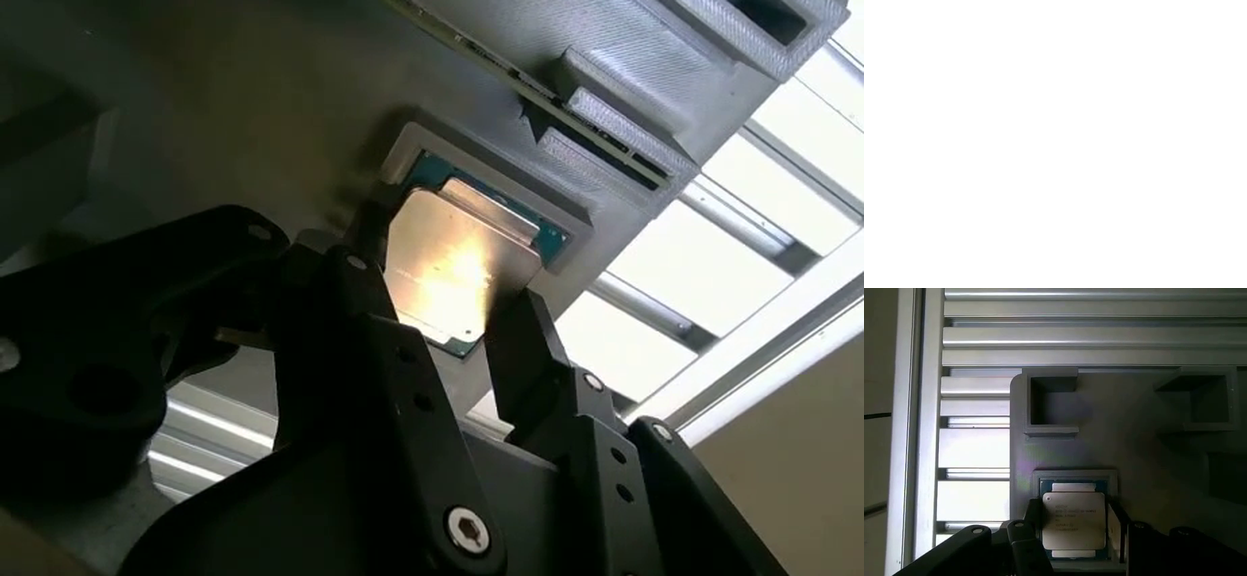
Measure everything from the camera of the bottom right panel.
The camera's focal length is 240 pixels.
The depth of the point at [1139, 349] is 18 centimetres.
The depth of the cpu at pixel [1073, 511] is 16 centimetres.
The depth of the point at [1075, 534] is 16 centimetres.
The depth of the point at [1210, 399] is 15 centimetres.
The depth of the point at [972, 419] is 18 centimetres.
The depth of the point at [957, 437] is 18 centimetres.
